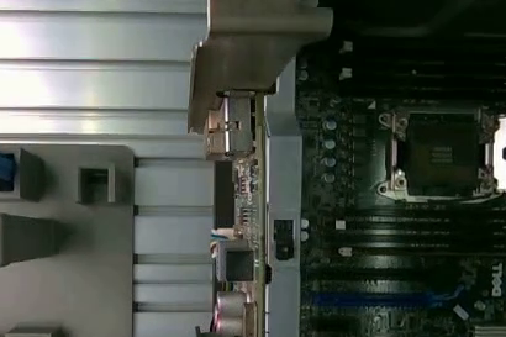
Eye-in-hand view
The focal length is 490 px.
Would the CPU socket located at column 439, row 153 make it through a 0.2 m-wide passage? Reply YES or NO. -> YES.
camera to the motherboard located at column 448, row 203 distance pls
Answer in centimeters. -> Approximately 38.7 cm.
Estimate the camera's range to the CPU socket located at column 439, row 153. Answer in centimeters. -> Approximately 38.6 cm.
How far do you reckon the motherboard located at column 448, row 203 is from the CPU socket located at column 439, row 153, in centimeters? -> Approximately 4.0 cm.
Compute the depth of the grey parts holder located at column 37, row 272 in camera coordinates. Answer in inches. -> Approximately 15.6 in.
